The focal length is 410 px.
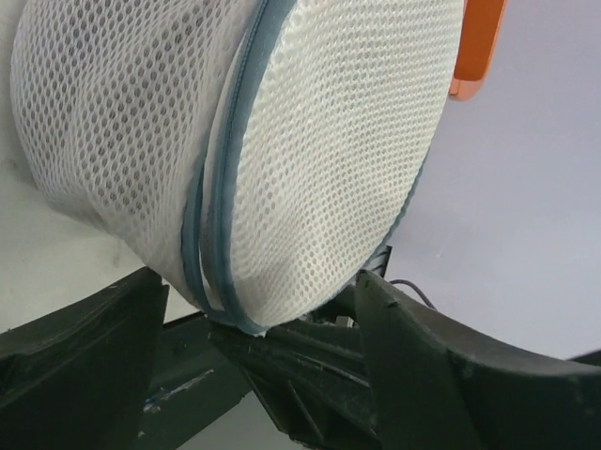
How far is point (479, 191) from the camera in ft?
2.528

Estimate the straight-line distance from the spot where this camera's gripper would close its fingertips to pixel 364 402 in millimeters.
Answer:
76

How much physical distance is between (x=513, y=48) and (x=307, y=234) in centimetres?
74.6

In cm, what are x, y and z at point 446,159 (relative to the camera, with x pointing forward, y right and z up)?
(79.3, 27.6, 12.4)

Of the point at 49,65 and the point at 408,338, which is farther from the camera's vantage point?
the point at 49,65

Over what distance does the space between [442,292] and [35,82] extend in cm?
79.6

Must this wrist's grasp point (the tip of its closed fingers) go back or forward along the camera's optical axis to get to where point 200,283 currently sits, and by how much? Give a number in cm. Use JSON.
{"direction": "back", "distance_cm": 2.5}

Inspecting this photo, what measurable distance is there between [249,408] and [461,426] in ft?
1.472

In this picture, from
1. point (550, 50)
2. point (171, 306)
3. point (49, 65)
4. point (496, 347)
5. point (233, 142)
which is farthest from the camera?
point (550, 50)

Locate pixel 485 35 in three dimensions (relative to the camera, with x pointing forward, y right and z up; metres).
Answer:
(0.610, 0.267, 0.276)

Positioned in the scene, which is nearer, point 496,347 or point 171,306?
point 496,347

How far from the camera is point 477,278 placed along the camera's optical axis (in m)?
0.785

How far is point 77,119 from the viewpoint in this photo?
0.423 ft

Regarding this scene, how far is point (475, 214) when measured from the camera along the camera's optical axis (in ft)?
2.550

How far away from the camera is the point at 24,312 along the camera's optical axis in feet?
0.664

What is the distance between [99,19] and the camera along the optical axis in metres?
0.126

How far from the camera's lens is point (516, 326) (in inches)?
29.90

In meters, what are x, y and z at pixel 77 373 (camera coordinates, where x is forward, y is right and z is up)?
(0.081, -0.047, -0.031)

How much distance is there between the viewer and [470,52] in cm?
62.1

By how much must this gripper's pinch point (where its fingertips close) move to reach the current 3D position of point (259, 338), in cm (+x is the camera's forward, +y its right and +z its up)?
(2.9, -0.2, -3.1)

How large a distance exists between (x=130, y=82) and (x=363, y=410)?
0.503 feet

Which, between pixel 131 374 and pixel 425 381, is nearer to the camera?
pixel 425 381

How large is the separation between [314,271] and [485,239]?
27.33 inches

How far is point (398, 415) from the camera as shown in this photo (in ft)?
0.323

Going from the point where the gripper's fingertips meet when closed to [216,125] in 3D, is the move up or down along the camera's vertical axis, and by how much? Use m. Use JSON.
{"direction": "up", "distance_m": 0.046}

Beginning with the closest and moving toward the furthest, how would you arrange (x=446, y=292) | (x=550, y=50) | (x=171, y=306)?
(x=171, y=306) → (x=550, y=50) → (x=446, y=292)

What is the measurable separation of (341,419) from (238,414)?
0.976 feet
